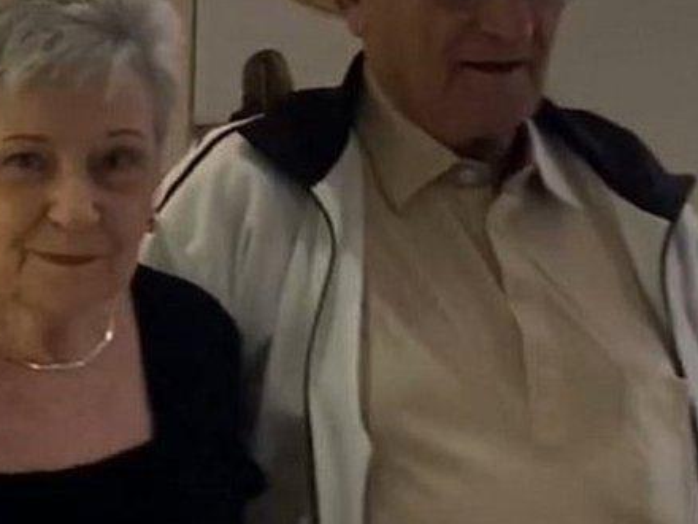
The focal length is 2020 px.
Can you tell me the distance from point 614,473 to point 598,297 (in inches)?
6.8

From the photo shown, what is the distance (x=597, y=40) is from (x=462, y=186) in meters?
17.3

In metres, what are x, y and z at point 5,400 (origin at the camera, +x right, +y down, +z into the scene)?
(-0.29, 0.12, 1.68)

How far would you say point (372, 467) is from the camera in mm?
1834

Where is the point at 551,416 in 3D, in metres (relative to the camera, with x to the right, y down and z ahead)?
(0.19, 0.14, 1.88)

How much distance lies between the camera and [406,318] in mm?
1885

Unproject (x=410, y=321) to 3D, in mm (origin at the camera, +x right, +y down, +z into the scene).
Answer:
(57, 55, 1885)

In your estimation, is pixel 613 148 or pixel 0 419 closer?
pixel 0 419

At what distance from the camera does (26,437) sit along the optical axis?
1.68m

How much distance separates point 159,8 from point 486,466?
51 centimetres

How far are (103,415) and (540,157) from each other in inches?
20.3

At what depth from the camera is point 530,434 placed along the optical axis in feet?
6.16

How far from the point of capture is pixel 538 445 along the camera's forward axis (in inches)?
73.9

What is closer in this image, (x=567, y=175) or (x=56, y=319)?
(x=56, y=319)

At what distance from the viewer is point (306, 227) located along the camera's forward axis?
73.7 inches

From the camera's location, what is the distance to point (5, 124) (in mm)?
1639

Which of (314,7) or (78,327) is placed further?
(314,7)

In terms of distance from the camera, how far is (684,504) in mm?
1935

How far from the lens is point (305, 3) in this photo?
6.96 feet

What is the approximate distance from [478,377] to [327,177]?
0.76 feet

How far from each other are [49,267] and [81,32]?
19cm
